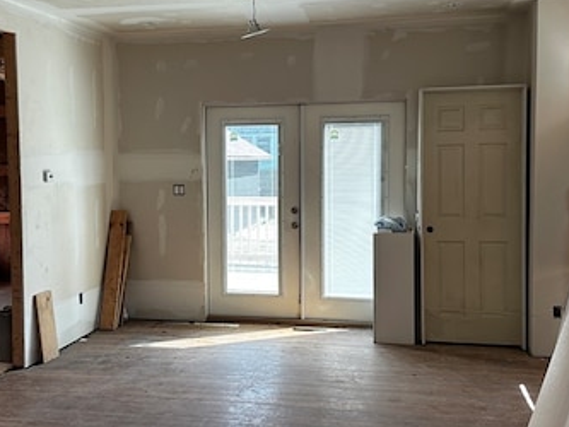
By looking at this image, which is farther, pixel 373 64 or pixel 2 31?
pixel 373 64

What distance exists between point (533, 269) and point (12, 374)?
3.88 metres

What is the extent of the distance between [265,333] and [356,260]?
102 cm

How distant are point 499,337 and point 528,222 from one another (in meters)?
0.93

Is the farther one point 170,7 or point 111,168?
point 111,168

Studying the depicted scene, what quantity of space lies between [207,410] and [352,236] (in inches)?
98.2

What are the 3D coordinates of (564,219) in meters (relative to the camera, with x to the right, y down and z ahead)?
(2.04, 0.04, 5.20)

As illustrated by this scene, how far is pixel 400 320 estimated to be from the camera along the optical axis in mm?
5567

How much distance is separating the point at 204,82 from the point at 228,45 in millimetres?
396

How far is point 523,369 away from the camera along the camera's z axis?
495 cm

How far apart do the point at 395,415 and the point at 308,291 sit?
90.2 inches

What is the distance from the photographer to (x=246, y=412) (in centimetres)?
400

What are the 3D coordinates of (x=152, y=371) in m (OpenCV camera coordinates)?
(-0.94, 1.12, 4.79)

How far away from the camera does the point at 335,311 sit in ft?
20.1

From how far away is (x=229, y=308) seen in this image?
20.9ft

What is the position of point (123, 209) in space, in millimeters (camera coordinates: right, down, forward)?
(-1528, -41, 6378)

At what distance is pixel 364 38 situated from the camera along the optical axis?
588cm

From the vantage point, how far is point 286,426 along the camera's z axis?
379 centimetres

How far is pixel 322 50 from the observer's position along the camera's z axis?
5.94m

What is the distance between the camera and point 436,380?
4658mm
